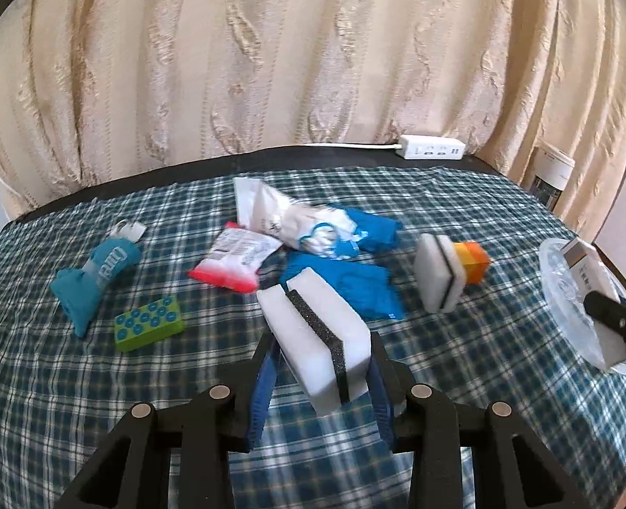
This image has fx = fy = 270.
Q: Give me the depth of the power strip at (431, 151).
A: Roughly 511 millimeters
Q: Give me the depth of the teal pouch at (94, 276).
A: Roughly 185 millimeters
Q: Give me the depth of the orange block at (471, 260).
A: Roughly 230 millimeters
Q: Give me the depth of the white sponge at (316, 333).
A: Roughly 94 millimeters
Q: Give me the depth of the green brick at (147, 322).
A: Roughly 180 millimeters
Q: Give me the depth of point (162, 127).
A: Roughly 359 millimeters
